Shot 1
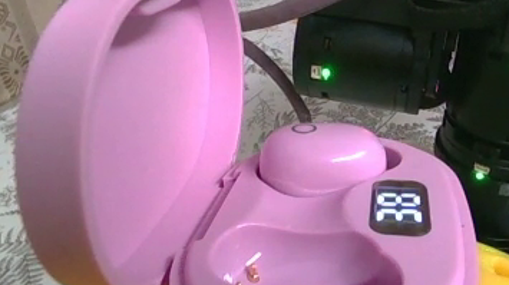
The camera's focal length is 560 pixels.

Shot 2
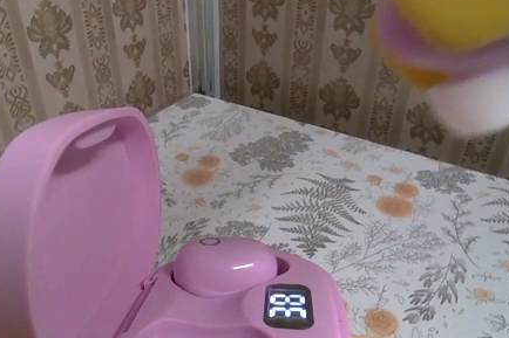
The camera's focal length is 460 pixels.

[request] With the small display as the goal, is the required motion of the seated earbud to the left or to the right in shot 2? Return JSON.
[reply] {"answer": "right"}
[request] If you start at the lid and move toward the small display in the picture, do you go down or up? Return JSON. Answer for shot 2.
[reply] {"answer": "down"}
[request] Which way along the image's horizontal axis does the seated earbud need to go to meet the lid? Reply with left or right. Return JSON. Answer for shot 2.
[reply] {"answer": "left"}
